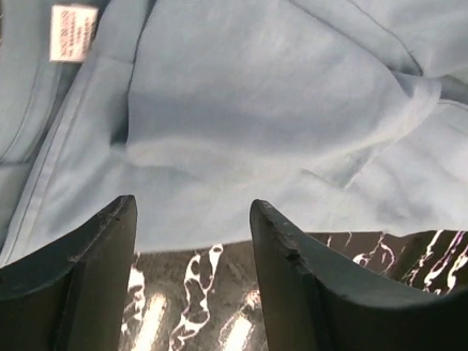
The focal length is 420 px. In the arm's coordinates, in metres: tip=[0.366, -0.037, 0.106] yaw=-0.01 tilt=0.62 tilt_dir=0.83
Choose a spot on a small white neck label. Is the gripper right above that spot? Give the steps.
Small white neck label: pixel (74, 20)
Going straight down, the gripper lands at: (140, 146)
Offset right in the picture ≈ -0.021 m
Offset up in the picture ≈ 0.057 m
Picture right, in the arm's axes = (cos(yaw), sin(yaw)) = (cos(-0.01), sin(-0.01)) = (1.000, -0.010)
Picture up, in the arm's axes = (-sin(yaw), cos(yaw)) = (0.010, 1.000)
Move = offset right × picture right + offset up × picture up = -0.021 × (1.000, -0.010) + 0.057 × (0.010, 1.000) = (-0.020, 0.057) m
Target = tip + move = (0.366, -0.037) + (-0.020, 0.057) = (0.346, 0.020) m
Distance to move = √((-0.020)² + 0.057²) = 0.060 m
Lined up (within 0.02 m)? 0.060 ≥ 0.02, so no
